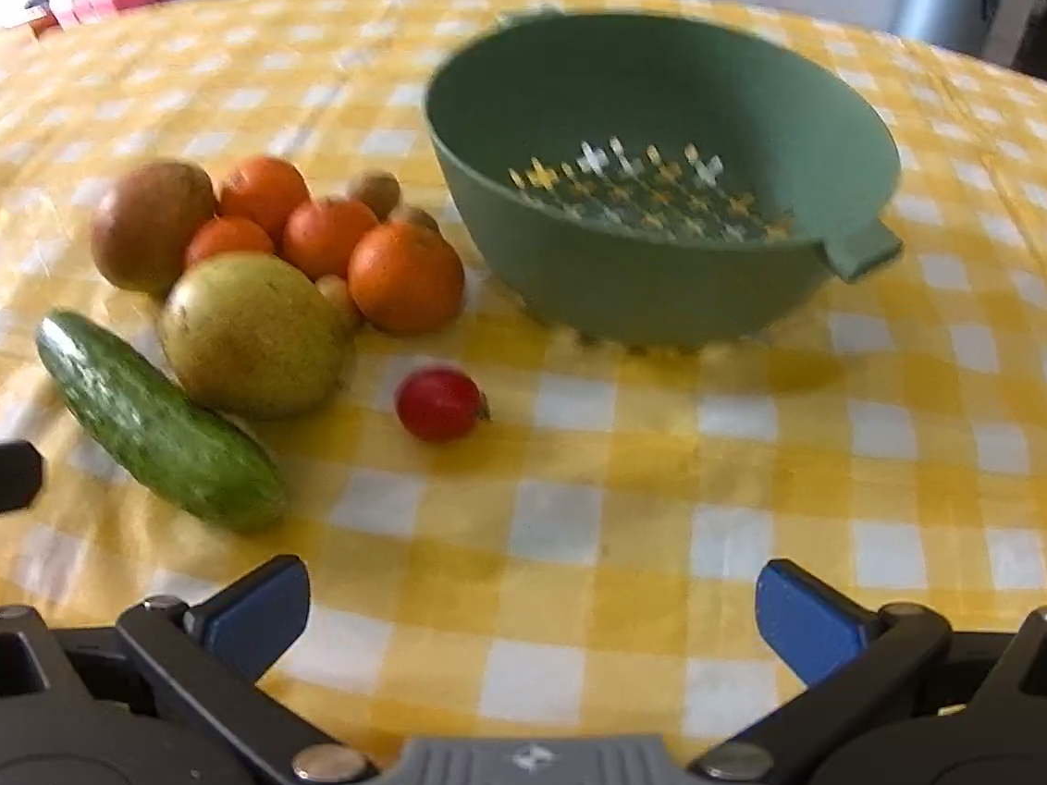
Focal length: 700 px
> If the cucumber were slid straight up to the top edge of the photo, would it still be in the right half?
no
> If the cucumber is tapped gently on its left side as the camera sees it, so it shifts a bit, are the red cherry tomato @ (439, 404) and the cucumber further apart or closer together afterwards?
closer together
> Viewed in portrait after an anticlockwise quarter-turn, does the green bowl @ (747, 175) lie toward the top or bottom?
top
